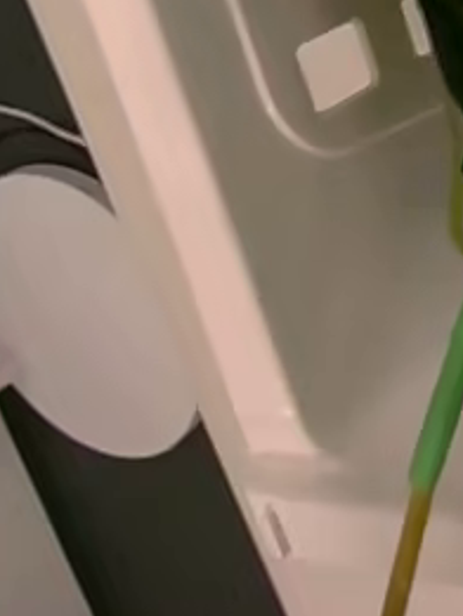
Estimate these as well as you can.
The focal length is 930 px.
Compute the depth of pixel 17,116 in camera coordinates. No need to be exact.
155 cm.
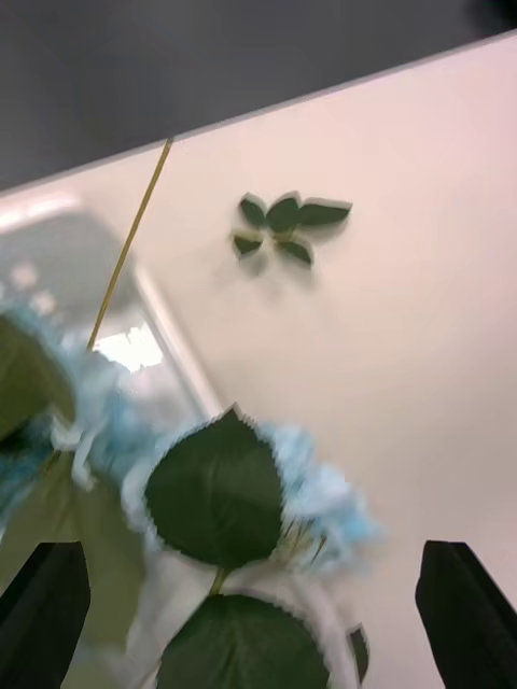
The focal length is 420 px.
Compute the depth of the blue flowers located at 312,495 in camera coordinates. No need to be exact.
25 cm.
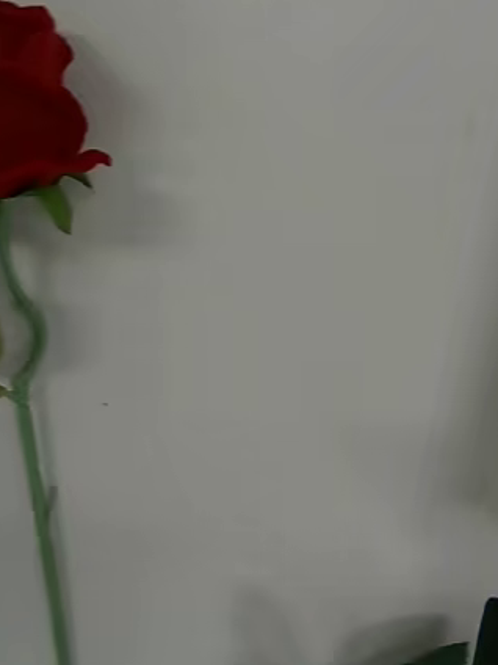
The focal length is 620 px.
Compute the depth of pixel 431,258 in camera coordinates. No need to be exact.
23 cm.
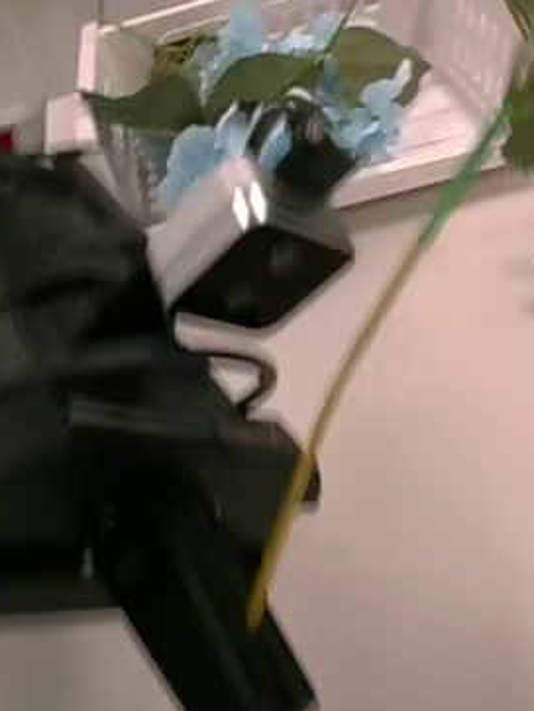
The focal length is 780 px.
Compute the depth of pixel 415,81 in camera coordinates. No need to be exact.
69 cm.
